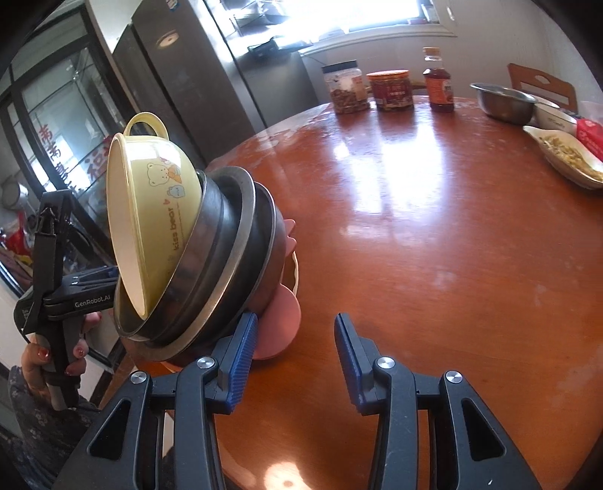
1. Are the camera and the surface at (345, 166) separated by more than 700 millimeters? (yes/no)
no
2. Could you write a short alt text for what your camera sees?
A stack of bowls tilted beside two grippers at a shiny reddish-brown table in a kitchen.
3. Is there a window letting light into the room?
Yes, there is.
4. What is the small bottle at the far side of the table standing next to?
The small bottle is standing next to a red container.
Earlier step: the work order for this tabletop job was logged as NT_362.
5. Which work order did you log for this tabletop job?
NT_362
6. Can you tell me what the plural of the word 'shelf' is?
The plural of 'shelf' is 'shelves'.
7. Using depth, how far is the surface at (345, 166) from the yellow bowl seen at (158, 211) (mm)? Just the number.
264
